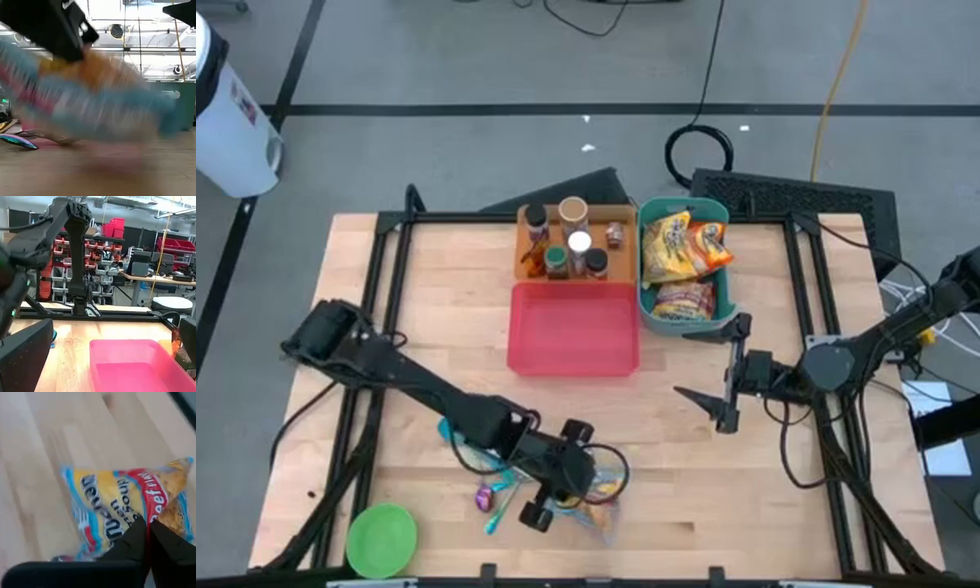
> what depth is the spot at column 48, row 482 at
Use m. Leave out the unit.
0.205
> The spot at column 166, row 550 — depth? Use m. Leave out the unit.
0.062
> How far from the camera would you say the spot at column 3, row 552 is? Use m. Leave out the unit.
0.184
